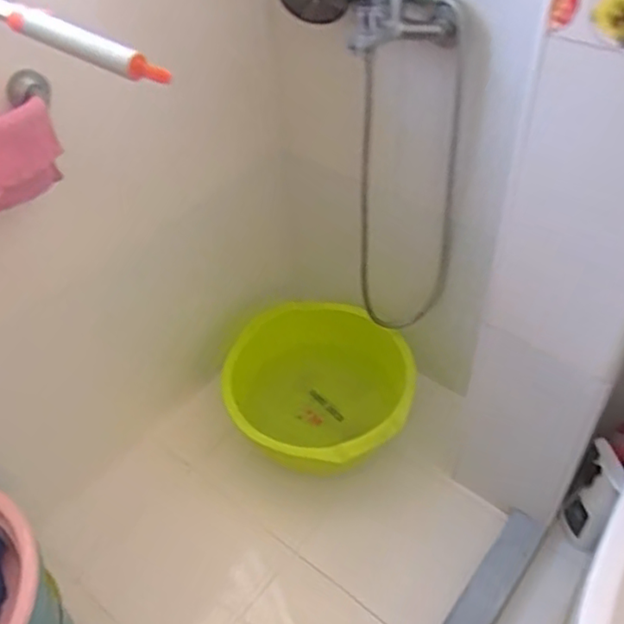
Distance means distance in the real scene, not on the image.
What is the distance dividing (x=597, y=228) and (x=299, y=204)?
0.630m

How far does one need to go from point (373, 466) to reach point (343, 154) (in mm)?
680

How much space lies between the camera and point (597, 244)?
3.479 feet

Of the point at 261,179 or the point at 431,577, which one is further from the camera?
the point at 261,179

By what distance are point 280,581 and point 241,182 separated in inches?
33.37

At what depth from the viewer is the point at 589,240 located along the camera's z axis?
1.063 metres

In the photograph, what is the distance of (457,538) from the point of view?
1242 mm

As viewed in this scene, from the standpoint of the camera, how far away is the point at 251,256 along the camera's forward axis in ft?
4.889

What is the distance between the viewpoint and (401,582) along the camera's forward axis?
120.2 cm

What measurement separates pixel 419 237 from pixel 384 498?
0.556m

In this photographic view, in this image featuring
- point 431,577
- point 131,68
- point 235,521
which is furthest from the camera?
point 235,521

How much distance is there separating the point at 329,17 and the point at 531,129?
0.400 metres

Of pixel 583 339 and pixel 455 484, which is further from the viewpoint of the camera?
pixel 455 484

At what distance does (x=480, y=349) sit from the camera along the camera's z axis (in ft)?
4.544

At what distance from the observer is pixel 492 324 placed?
4.363 ft

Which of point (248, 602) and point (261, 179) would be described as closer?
point (248, 602)

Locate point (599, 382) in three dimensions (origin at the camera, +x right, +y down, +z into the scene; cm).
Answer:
(57.0, 14.0, 122.4)

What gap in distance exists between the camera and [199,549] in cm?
129.1

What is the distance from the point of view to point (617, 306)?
1.121 meters

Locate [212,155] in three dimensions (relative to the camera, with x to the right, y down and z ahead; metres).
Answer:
(-0.223, -0.351, 1.411)

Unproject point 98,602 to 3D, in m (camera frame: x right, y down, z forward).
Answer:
(-0.409, 0.559, 1.217)

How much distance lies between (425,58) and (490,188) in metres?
0.259

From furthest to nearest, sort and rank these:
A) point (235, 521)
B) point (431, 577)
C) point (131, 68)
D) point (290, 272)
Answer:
point (290, 272)
point (235, 521)
point (431, 577)
point (131, 68)
